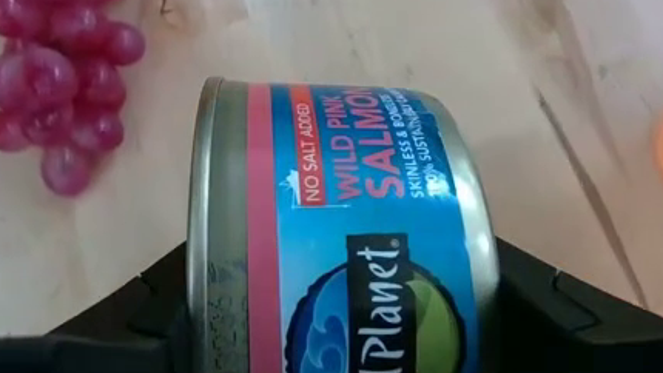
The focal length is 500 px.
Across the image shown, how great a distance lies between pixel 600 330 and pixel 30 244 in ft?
0.63

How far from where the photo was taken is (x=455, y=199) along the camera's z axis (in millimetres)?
77

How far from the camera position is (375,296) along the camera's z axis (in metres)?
0.07

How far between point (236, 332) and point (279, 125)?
32 millimetres

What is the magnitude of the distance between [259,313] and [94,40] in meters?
0.13

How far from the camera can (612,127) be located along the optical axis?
6.78 inches

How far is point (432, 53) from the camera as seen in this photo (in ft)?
0.60

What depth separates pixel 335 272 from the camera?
0.228ft

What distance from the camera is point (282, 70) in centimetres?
18.8

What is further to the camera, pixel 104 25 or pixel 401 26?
pixel 401 26

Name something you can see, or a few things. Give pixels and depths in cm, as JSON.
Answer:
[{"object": "can", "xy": [335, 287], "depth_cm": 6.9}]

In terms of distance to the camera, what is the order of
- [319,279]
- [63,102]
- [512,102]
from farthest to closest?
[512,102] > [63,102] > [319,279]

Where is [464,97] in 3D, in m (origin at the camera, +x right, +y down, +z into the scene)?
(0.047, -0.032, 0.179)

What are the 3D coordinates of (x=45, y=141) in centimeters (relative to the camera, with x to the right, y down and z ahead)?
(-9.9, -1.6, 16.5)

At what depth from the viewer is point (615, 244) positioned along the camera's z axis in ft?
0.54

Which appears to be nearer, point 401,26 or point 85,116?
point 85,116

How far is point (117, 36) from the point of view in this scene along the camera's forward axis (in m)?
0.17

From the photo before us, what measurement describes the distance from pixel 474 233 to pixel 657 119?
13.2 cm
